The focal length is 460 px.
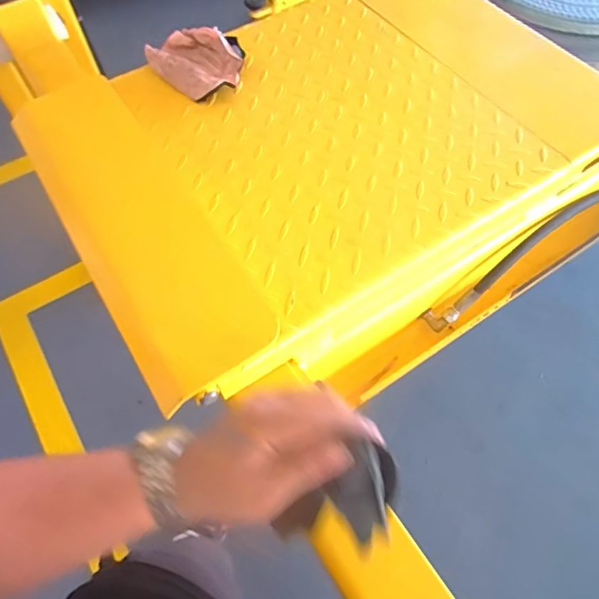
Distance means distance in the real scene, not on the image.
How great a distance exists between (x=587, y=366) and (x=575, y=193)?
1.082m

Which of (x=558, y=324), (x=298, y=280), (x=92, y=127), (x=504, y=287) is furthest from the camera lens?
(x=558, y=324)

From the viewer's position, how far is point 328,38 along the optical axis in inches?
27.64

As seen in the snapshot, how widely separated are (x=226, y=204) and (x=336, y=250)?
0.145m

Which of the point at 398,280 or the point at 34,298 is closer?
the point at 398,280

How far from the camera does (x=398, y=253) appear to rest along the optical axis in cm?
52.4

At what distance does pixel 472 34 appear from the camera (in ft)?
2.352

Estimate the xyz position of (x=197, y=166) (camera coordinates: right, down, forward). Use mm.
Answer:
(-128, -167, 583)

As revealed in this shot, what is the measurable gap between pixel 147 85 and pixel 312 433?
1.868ft

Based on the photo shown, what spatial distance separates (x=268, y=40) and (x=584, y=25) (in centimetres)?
49.9

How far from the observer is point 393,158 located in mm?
588

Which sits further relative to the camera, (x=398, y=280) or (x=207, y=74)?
(x=207, y=74)

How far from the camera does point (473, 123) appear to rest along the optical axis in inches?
24.04

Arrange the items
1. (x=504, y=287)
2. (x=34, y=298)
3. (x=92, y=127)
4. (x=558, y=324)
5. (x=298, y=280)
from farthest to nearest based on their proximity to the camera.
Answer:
(x=34, y=298) > (x=558, y=324) > (x=504, y=287) > (x=92, y=127) > (x=298, y=280)

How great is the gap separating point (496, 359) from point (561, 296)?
28.8cm

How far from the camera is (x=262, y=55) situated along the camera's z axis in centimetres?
68.4

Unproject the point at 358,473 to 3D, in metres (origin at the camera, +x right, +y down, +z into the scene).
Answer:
(0.039, 0.115, 0.308)

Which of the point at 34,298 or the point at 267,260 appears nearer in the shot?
the point at 267,260

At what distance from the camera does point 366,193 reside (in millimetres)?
565

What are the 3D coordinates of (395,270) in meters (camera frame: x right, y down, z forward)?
(0.106, -0.032, 0.517)

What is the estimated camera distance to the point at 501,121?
62.0 cm

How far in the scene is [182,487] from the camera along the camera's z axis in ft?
1.011

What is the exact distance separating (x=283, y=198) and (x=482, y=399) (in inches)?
49.48
